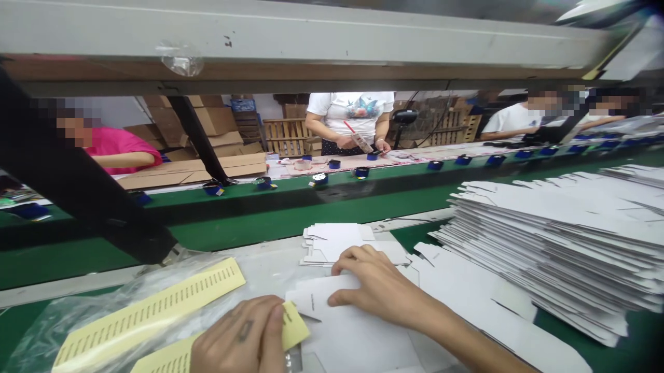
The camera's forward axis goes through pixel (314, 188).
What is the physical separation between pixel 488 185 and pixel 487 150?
1144 mm

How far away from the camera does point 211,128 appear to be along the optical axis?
1.950 m

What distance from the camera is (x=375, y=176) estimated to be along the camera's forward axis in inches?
28.70

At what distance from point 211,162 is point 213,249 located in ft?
1.376

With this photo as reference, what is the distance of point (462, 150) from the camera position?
3.537 ft

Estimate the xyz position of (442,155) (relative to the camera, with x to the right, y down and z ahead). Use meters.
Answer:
(0.766, -0.258, 0.976)

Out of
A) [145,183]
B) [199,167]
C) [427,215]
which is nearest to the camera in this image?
[427,215]

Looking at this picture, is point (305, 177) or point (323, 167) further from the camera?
point (323, 167)

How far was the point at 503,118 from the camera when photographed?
4.414 feet

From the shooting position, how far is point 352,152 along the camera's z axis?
3.383 feet

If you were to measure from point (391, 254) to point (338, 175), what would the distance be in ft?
1.549

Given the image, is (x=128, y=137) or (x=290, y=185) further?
(x=128, y=137)

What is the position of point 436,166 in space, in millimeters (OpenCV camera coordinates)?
(592, -134, 795)

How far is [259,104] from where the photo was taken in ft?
10.100

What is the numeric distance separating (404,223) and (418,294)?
0.875ft

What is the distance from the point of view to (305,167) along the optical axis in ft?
2.663

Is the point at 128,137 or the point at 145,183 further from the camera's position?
the point at 128,137

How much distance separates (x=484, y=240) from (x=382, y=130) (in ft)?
3.121

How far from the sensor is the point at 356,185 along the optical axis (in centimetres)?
66.5

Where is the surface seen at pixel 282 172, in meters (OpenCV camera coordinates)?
(-0.154, -0.098, 0.784)

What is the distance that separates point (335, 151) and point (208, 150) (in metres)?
0.694

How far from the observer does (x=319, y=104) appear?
2.843ft

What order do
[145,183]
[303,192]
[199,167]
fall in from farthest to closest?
[199,167] → [145,183] → [303,192]
